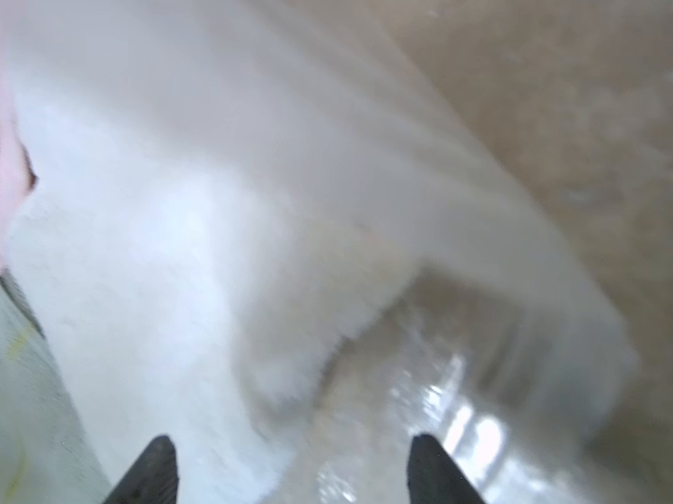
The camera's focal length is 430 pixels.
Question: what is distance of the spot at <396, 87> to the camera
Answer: 11.7 centimetres

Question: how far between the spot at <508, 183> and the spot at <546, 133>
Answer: 1.3 centimetres

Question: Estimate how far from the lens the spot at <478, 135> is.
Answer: 10.8 centimetres

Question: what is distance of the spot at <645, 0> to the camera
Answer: 8.7 centimetres

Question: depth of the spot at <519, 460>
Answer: 11.4 centimetres

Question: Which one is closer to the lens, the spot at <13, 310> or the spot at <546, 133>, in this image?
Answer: the spot at <546, 133>

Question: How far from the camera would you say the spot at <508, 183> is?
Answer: 10.6 centimetres

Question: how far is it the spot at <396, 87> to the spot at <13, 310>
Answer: 21.9 centimetres

